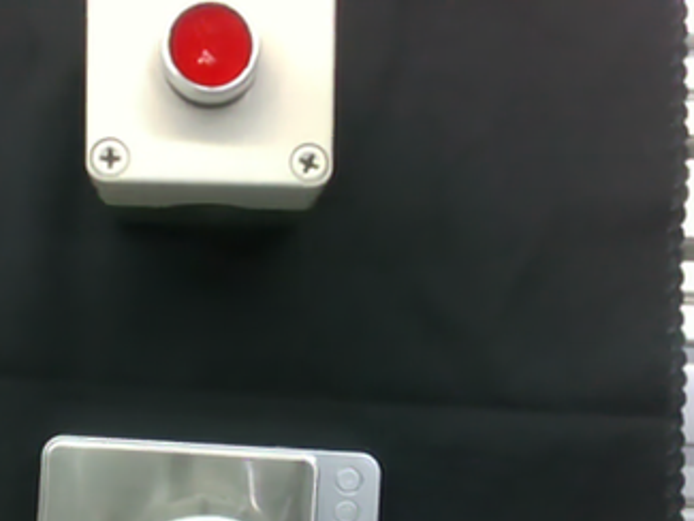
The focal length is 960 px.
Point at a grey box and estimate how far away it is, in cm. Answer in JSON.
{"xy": [208, 124], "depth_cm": 28.9}
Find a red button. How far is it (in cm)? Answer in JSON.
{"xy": [208, 39], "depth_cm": 27.7}
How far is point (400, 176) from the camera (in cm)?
37.7
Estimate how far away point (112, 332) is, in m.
0.371
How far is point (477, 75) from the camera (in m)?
0.377
